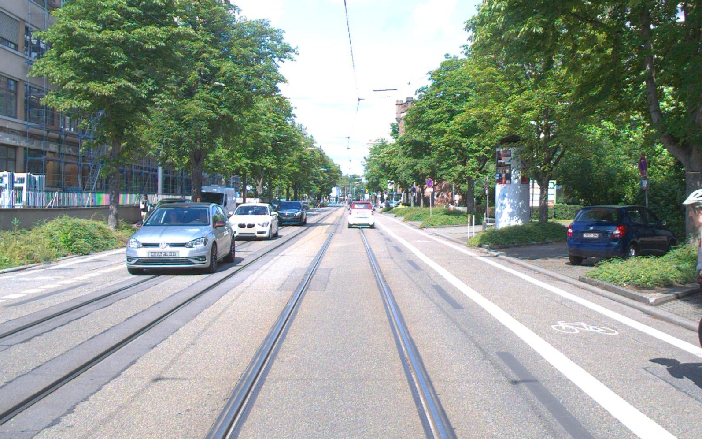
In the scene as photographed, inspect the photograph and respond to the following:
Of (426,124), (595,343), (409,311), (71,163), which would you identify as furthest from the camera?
(71,163)

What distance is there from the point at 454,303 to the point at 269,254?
10.4 metres

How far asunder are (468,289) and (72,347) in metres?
7.37

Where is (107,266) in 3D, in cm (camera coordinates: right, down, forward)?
(-580, 107, 1703)

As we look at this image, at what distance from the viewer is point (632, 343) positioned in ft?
26.6

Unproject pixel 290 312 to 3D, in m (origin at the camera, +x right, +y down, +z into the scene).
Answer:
(-0.81, 1.20, 9.69)

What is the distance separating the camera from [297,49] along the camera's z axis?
130 ft

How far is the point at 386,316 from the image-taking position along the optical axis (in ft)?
30.9

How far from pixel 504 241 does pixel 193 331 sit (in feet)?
62.3

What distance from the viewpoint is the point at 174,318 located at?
361 inches

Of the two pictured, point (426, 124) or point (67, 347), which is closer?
point (67, 347)

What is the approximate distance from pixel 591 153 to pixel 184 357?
89.5 ft

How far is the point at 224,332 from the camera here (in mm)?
8291

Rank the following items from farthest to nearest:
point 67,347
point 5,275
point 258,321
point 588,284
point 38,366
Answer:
point 5,275 → point 588,284 → point 258,321 → point 67,347 → point 38,366

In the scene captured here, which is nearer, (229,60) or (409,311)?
(409,311)

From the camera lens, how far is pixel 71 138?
55.5 metres

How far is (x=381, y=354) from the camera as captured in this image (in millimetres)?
7243

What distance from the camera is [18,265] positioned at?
57.6 ft

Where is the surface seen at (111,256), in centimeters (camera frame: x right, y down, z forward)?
(-670, 99, 1999)

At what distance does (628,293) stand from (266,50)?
29240 mm

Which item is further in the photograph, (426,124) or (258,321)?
(426,124)

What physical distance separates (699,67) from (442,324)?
930cm

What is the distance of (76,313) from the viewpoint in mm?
9656
